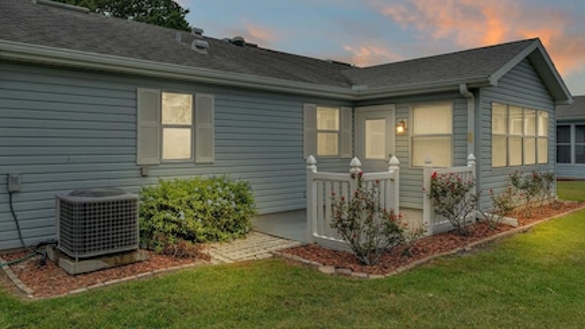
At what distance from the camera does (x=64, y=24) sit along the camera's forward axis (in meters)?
6.64

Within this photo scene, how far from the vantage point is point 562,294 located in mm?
4216

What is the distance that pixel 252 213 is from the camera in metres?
6.69

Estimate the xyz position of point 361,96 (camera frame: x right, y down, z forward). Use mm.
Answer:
(1558, -1569, 9290)

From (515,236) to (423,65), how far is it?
491 cm

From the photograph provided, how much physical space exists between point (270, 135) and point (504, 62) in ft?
15.6

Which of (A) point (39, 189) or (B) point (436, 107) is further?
(B) point (436, 107)

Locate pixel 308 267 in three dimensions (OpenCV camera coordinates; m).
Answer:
(0.17, 1.21, 4.82)

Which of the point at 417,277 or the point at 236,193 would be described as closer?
the point at 417,277

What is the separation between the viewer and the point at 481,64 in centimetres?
844

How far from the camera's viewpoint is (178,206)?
5.66 metres

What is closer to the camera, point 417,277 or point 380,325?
point 380,325

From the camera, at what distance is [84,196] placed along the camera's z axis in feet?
15.0

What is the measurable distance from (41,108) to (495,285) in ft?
19.4

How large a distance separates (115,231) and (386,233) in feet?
10.8

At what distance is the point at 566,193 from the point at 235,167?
11068 mm

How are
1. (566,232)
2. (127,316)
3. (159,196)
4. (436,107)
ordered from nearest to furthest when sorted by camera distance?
(127,316), (159,196), (566,232), (436,107)

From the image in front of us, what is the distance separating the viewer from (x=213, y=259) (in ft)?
16.7

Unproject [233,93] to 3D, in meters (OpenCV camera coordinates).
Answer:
(-1.14, -1.36, 7.55)

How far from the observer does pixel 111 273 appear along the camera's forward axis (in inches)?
174

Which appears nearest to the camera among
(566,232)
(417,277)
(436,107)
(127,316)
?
(127,316)

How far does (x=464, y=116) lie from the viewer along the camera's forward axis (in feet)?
26.7

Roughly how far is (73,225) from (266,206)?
436cm
